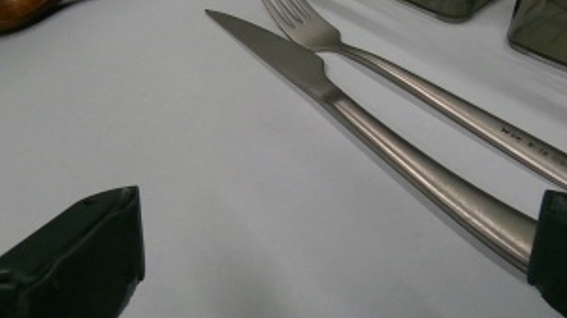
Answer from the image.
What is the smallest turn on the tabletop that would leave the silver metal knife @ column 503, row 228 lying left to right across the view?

55 deg

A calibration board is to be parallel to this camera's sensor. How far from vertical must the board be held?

49 deg

